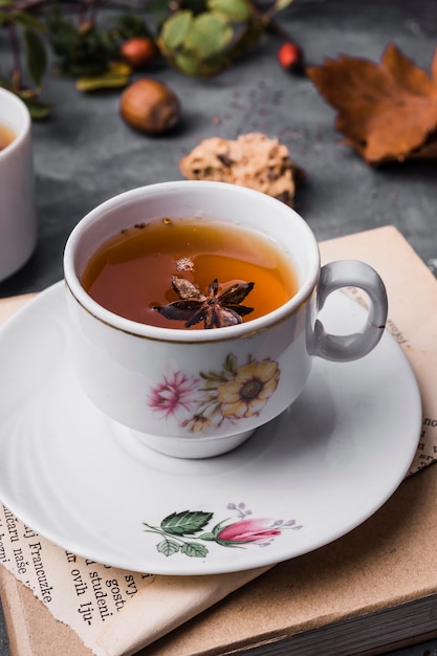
How long do you think the star anise pod is?
1.1 in

What's your best estimate of how long the cookie is?
2.1 in

Can you estimate how wide the hazelnut seen at column 150, row 106 actually is?
1.0 in

Range to the cookie?
23.8 in

